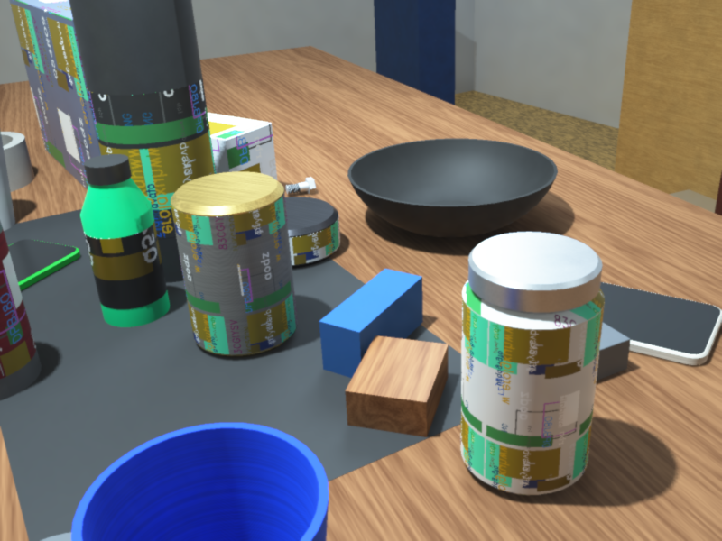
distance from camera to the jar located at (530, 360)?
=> around 0.342 m
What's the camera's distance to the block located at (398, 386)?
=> around 0.433 m
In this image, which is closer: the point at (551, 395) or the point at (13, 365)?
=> the point at (551, 395)
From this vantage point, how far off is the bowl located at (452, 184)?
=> around 0.764 m
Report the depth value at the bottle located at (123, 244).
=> around 0.531 m
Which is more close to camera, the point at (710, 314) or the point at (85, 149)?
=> the point at (710, 314)
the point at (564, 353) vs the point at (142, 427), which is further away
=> the point at (142, 427)
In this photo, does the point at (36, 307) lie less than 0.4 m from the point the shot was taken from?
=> nope
